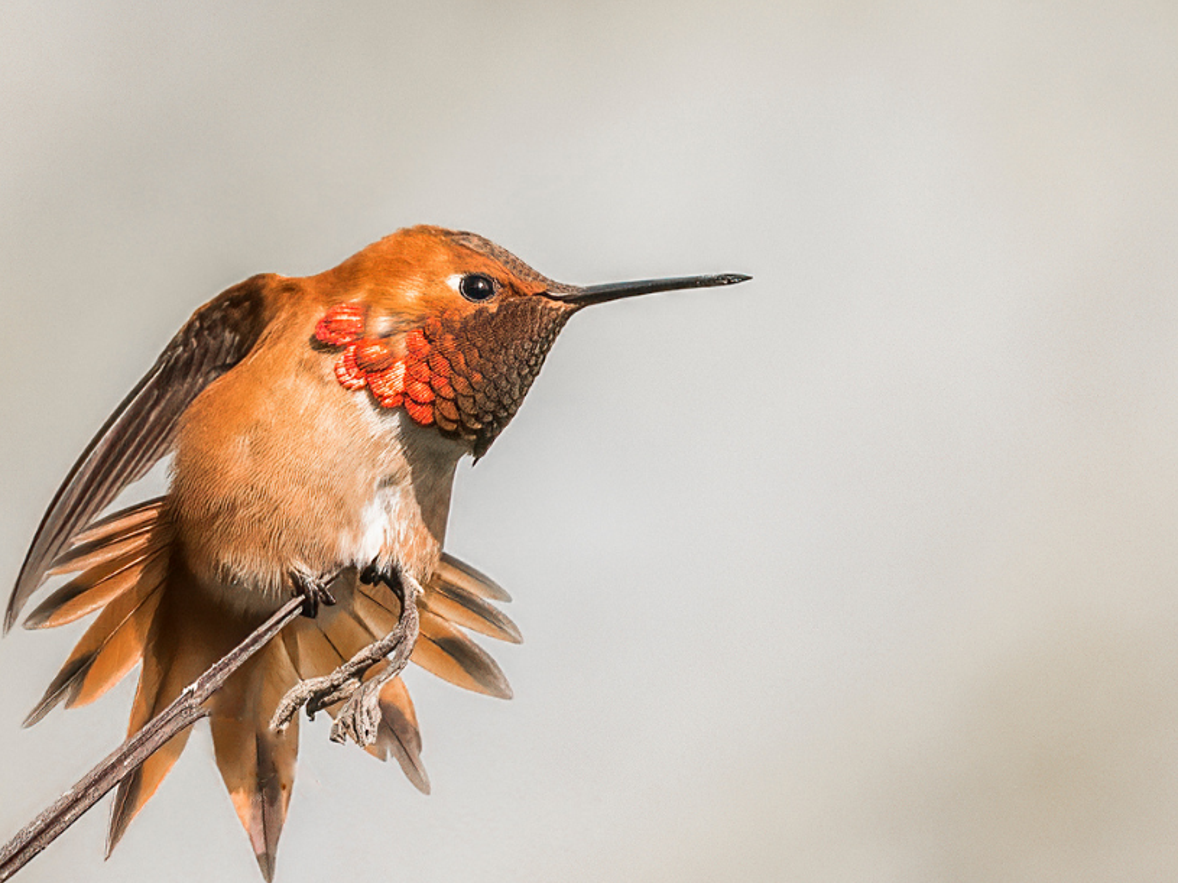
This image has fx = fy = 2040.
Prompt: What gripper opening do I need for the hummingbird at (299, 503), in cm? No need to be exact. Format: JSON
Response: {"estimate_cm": 4}

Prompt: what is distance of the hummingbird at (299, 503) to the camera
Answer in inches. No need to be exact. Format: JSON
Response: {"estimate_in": 7}

